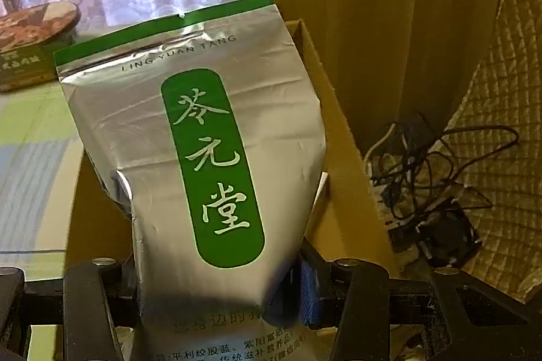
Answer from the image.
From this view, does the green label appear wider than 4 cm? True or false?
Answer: false
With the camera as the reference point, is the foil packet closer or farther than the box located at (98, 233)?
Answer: closer
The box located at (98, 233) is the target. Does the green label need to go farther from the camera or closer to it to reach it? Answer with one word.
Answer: farther
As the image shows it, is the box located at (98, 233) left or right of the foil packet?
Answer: left
